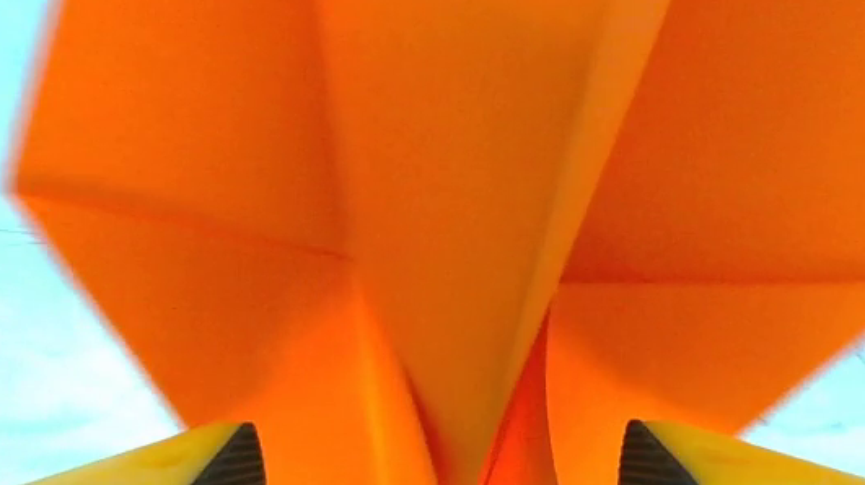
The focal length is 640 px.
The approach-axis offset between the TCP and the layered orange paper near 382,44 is 3.5 cm.
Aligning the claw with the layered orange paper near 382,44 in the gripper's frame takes 0.9 cm to the left and 5.2 cm up.
